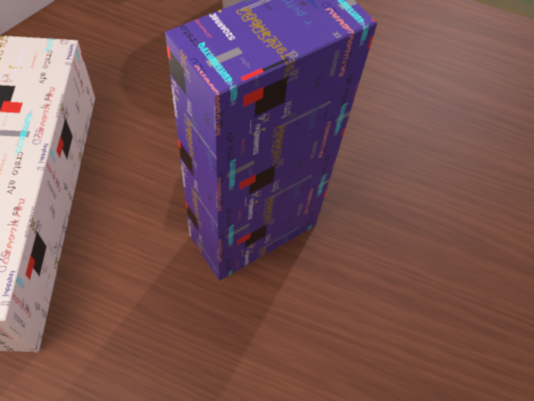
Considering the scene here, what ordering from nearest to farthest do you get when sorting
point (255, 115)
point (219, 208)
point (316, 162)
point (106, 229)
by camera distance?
point (255, 115), point (219, 208), point (316, 162), point (106, 229)

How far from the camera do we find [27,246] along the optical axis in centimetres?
33.2

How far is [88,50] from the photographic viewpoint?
49.0 cm

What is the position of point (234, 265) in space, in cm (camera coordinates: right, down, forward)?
(-2.3, 4.4, 38.4)

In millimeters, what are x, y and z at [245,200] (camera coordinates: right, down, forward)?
(-12, 0, 314)

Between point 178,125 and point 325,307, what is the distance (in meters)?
0.17

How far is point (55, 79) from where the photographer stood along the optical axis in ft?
1.27

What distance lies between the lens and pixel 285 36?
241 mm

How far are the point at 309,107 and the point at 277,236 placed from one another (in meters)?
0.14

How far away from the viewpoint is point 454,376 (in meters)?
0.37

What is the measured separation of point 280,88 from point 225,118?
0.03 m

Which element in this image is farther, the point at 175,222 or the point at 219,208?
the point at 175,222

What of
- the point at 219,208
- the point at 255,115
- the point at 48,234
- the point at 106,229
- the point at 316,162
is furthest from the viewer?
the point at 106,229

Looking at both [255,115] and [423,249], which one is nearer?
[255,115]

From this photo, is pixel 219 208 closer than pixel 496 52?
Yes

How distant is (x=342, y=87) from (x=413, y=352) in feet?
0.64

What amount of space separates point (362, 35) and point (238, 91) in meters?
0.07

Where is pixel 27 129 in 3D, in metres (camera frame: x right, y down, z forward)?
(-0.156, -0.047, 0.366)

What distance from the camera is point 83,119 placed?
1.417ft

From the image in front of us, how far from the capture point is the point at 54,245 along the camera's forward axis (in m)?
0.38

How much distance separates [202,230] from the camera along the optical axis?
1.187 ft

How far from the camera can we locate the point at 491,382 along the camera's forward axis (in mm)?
369

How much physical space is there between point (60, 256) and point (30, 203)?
6.5cm
